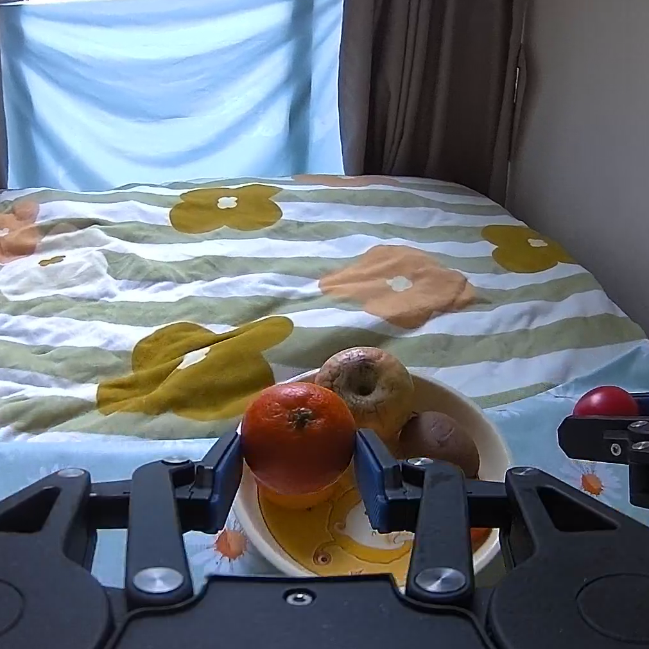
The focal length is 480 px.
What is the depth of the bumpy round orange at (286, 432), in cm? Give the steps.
Actual span: about 3.5 cm
Edges: (251, 404), (341, 476)
Span in pixels = sqrt((341 - 251)^2 + (476 - 404)^2) = 115 px
Distance from the camera = focal length * actual span / span in pixels = 480 * 3.5 / 115 = 14.6 cm
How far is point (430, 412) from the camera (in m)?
0.338
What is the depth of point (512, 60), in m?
1.155
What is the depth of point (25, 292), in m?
0.830
